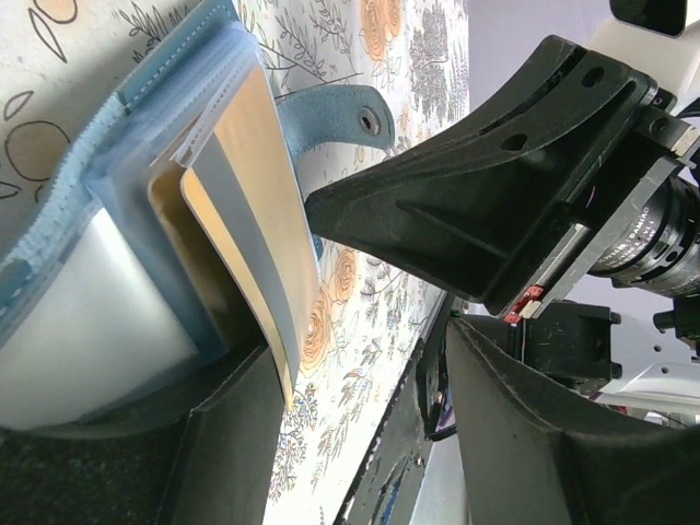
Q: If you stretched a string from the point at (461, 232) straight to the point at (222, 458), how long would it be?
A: ~12.3 centimeters.
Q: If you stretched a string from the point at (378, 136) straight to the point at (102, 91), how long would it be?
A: ~8.4 centimeters.
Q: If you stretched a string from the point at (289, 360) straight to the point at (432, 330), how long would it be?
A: ~29.9 centimeters.
